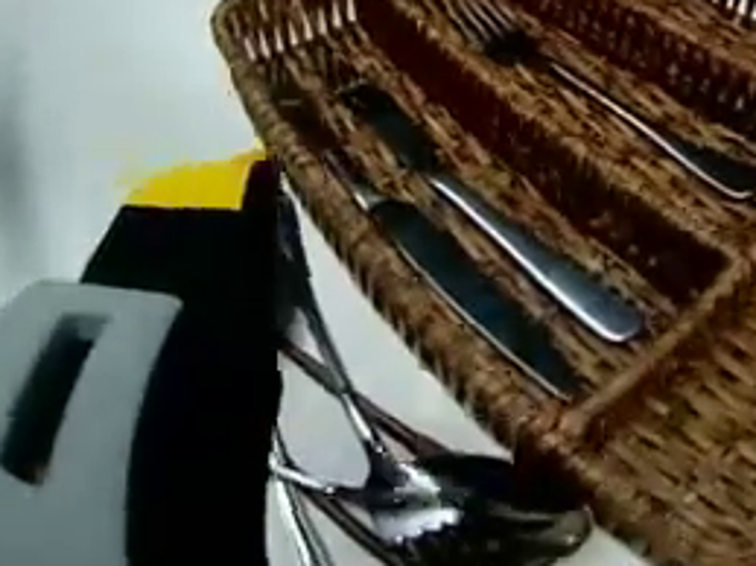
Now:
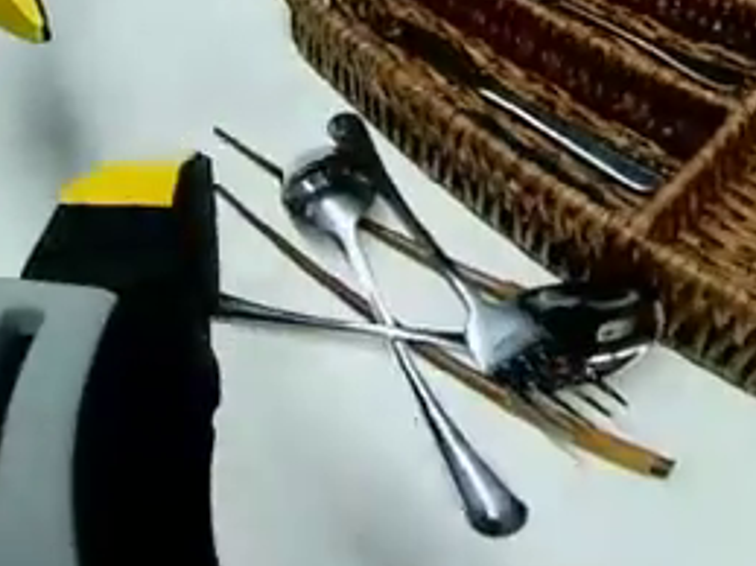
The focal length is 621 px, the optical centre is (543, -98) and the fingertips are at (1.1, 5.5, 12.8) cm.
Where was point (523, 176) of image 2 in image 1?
[433, 338]
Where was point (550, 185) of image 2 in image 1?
[462, 357]
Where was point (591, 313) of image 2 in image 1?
[492, 521]
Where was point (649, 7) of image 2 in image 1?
[657, 74]
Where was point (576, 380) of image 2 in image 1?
out of view
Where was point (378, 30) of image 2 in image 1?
[330, 86]
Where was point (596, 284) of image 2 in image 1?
[515, 476]
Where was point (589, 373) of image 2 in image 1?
out of view
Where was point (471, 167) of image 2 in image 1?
[382, 304]
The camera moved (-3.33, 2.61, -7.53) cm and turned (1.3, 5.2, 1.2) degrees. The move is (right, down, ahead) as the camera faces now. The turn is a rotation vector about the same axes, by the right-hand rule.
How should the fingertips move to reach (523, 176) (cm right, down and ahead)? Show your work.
Match in image 1: (433, 338)
Lens distortion: too large to triangulate
Estimated depth ≈ 20.6 cm
Right of the camera ≈ -0.7 cm
Down from the camera ≈ 9.8 cm
From the fingertips = (right, down, depth) − fingertips = (-0.7, 9.8, 20.6) − (1.1, 5.5, 12.8) = (-1.8, 4.3, 7.8) cm
Would the fingertips close on that exact spot? no
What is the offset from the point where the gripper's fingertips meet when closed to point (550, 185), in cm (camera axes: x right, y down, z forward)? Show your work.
Match in image 1: (462, 357)
Lens distortion: too large to triangulate
Estimated depth ≈ 19.8 cm
Right of the camera ≈ 0.2 cm
Down from the camera ≈ 9.8 cm
From the fingertips = (right, down, depth) − fingertips = (0.2, 9.8, 19.8) − (1.1, 5.5, 12.8) = (-0.9, 4.3, 7.0) cm
Would the fingertips close on that exact spot? no
